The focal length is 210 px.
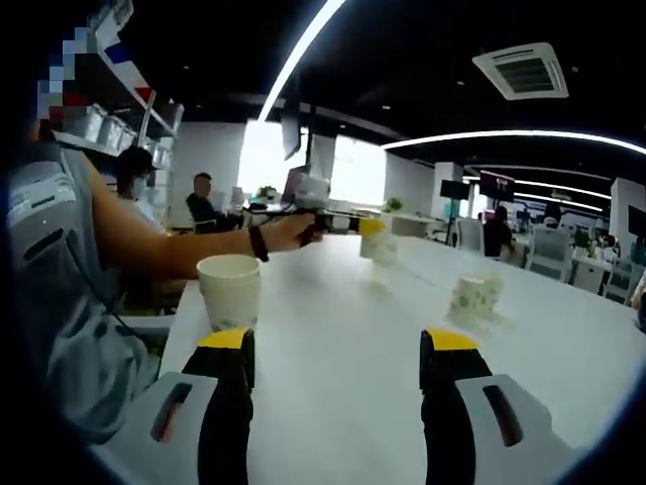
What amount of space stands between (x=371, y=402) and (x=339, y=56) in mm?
3219

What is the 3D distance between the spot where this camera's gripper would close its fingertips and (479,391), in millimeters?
92

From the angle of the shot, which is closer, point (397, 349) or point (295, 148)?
point (397, 349)

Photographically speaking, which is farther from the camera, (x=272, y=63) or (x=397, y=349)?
(x=272, y=63)

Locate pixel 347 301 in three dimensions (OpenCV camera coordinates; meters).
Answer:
(0.028, 0.121, 0.387)

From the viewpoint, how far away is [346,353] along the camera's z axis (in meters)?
0.24

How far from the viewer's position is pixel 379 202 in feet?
19.30

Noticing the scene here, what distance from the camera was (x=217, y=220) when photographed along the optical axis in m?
2.13

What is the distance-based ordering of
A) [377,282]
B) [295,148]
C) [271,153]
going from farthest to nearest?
[271,153], [295,148], [377,282]

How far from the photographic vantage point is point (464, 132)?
10.600 ft

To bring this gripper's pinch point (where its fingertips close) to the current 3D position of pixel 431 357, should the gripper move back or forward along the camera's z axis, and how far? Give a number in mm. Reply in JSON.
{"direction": "back", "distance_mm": 51}

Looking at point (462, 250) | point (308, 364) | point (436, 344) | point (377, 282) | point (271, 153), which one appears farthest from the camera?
point (271, 153)

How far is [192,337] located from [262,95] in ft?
13.87

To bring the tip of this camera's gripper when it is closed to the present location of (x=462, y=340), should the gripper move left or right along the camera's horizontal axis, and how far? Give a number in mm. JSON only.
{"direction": "right", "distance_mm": 51}

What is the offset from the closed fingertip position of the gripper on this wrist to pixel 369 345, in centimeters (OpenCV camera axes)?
(3.9, 9.1, 13.3)

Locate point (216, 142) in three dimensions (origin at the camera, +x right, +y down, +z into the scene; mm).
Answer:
(-2624, -2116, 3991)

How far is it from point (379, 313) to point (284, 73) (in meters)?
2.97

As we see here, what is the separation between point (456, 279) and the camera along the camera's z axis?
0.54 metres

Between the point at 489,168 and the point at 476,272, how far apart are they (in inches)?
245.65

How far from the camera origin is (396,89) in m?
2.78

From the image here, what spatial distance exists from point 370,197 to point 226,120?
4.21m

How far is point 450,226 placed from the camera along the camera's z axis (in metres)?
3.71

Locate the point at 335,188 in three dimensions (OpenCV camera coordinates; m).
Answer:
(0.074, -1.219, 5.325)

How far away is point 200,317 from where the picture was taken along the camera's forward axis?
258 mm

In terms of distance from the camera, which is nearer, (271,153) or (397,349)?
(397,349)

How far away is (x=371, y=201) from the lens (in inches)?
227.38

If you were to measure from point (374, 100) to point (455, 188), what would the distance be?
7.337 feet
